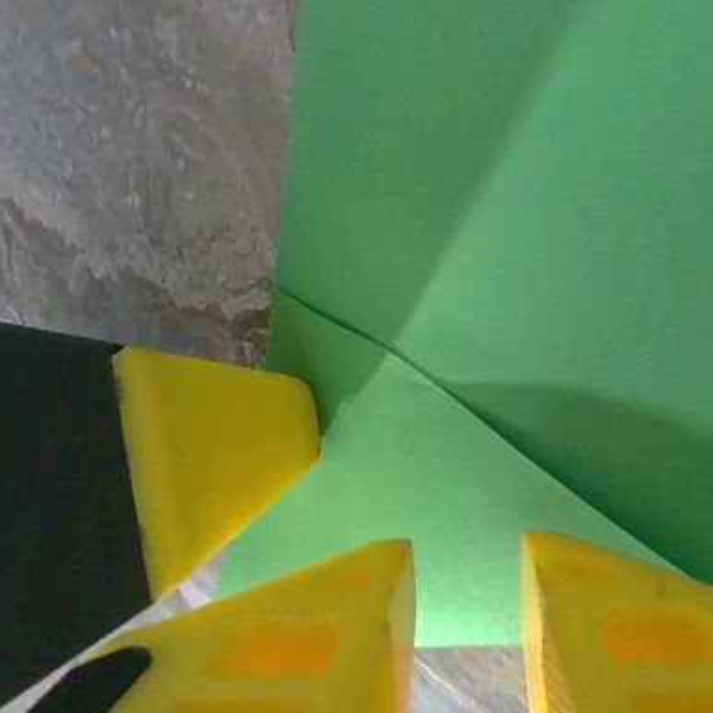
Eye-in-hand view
Question: Exercise: find the lateral displacement from the fingertips to the green sheet near [671, 147]. (Unit: meters) Reply in plain English.
Answer: About 0.024 metres to the right, I think.

Question: How much does the wrist need to advance for the fingertips to be even with the green paper near [411, 466] (meters)? Reply in plain English.
Answer: Estimated 0.029 metres.

Question: The green sheet near [671, 147] relative to the end effector axis, up/down, as seen from the wrist camera (meters)? Reply in plain English.
Answer: Offset is 0.051 metres up.

Question: The green paper near [411, 466], left or right of the fingertips, and how much (meters)? Reply in plain English.
Answer: Maybe 0.009 metres to the left.

